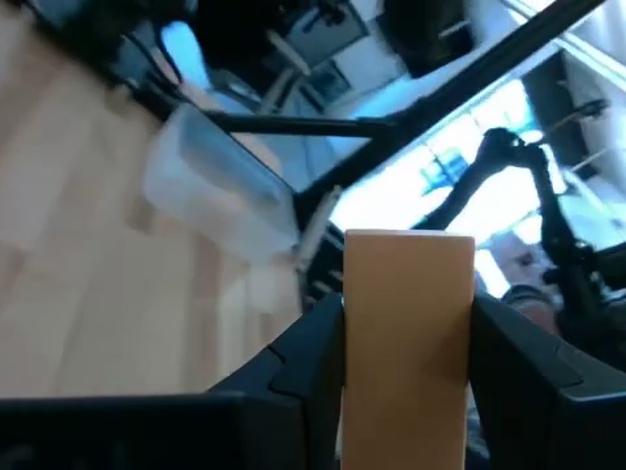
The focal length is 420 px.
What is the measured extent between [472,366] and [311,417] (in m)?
0.041

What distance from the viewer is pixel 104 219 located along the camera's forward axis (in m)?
0.407

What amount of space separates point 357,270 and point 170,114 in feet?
1.815

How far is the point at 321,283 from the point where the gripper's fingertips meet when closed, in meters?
0.727

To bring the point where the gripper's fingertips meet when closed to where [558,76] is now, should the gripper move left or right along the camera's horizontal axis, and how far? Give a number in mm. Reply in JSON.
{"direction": "right", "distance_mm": 2419}

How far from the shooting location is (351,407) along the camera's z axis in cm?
9.4

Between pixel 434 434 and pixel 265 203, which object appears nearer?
pixel 434 434

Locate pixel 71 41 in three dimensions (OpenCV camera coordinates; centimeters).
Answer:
(-26.7, -21.5, 50.0)

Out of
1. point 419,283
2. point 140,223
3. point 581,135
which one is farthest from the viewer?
point 581,135

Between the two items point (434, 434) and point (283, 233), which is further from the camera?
point (283, 233)

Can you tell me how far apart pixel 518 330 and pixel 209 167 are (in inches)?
20.71

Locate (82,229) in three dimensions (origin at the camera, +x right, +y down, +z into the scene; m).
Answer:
(-0.195, -0.005, 0.381)

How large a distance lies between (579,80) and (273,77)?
136.34 inches

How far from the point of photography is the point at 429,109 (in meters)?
0.604

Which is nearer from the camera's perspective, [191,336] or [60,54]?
[191,336]

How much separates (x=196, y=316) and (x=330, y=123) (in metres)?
0.342

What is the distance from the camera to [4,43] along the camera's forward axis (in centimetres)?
43.8

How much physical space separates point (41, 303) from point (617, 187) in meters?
4.959

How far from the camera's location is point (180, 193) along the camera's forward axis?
1.532 ft

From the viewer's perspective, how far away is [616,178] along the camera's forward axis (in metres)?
3.971

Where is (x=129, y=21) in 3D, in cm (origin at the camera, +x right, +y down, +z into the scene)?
(-21.2, -24.9, 51.9)

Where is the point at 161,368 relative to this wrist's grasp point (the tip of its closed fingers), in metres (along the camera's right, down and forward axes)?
(-0.145, 0.089, 0.251)

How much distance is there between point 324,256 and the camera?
0.796 metres

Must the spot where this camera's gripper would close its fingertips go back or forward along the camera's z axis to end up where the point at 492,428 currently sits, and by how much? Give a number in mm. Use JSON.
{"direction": "back", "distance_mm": 30}

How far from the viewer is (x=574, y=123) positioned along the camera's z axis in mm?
4002

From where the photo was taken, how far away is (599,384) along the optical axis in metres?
0.056

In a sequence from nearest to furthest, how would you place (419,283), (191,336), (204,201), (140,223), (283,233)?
(419,283)
(191,336)
(140,223)
(204,201)
(283,233)
